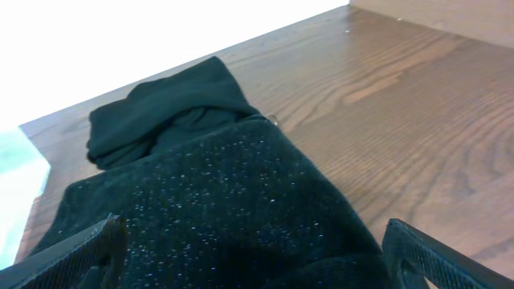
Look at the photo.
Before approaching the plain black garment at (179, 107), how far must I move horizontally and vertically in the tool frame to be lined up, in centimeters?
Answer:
Left 9.7 cm, then down 2.4 cm
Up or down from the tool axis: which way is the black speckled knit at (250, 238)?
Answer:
Down
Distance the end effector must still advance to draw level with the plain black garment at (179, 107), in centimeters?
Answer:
24.7 cm
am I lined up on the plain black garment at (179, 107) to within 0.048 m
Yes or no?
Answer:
No
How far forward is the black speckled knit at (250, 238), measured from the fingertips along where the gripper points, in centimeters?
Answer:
7.3 cm
